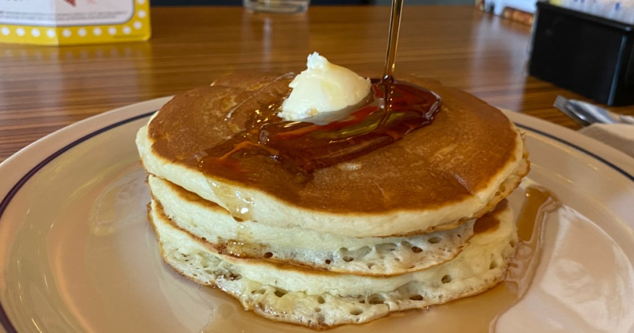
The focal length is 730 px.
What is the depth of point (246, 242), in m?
0.243
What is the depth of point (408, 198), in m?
0.235
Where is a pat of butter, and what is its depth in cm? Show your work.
Position in the image: (322, 90)
Edges: (282, 103), (368, 78)
Size in the image = sqrt((368 - 282)^2 + (103 - 78)^2) = 90 px
True size: about 3.3 cm
Distance from the camera = focal length * true size / size in the image = 730 * 3.3 / 90 = 26.8 cm
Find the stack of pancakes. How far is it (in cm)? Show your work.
Position in the image: (336, 210)
Edges: (152, 201), (510, 220)
Size in the image = sqrt((510 - 152)^2 + (220 - 201)^2) = 359 px
True size: about 12.0 cm
Distance from the camera = focal length * true size / size in the image = 730 * 12.0 / 359 = 24.4 cm
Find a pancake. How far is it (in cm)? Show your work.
Position in the image: (348, 188)
Edges: (139, 150), (523, 176)
Size in the image = sqrt((523 - 139)^2 + (176 - 150)^2) = 385 px
True size: about 12.9 cm
Distance from the camera = focal length * true size / size in the image = 730 * 12.9 / 385 = 24.5 cm
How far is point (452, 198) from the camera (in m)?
0.238
